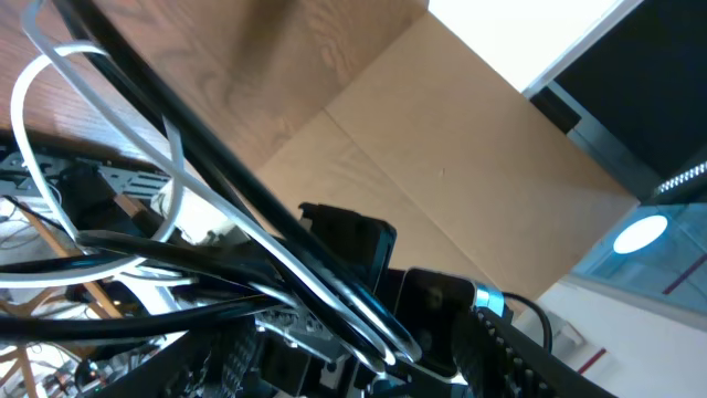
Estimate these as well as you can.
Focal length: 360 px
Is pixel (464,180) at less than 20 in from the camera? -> No
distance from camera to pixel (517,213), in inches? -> About 37.3 in
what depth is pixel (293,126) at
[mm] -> About 981 mm
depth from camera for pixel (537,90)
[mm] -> About 946 mm
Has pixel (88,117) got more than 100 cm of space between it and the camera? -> No
